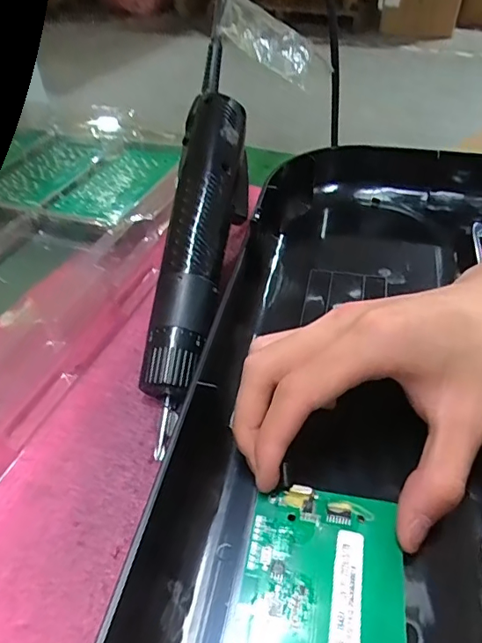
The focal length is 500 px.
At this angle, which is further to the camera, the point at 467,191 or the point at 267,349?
the point at 467,191

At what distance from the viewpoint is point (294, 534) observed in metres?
0.204

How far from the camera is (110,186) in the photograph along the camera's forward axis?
0.369 metres

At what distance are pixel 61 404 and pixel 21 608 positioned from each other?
0.325 feet

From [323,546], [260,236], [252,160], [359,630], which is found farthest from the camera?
[252,160]

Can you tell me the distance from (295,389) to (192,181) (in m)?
0.150

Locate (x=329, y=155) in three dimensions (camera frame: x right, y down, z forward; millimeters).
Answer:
(67, -126, 380)

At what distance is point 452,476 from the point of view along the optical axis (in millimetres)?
197

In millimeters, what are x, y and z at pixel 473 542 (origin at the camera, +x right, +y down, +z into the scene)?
(96, 91, 205)

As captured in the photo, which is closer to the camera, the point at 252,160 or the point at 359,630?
the point at 359,630

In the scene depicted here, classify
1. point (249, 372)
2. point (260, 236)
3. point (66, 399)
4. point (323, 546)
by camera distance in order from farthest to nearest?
point (260, 236) → point (66, 399) → point (249, 372) → point (323, 546)

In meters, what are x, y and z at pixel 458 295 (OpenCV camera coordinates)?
(0.101, -0.012, 0.231)

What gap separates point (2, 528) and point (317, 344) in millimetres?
161

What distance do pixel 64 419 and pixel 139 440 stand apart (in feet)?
0.141

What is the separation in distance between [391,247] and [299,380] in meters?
0.212

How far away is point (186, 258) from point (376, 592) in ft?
0.591

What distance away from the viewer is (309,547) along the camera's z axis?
0.200m

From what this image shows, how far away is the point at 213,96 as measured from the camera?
321 mm

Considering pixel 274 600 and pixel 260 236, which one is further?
pixel 260 236

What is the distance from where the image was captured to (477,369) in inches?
8.22

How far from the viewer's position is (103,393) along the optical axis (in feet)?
0.898

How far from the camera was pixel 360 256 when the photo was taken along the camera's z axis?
1.279 ft

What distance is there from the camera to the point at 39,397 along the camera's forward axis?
27.0 cm
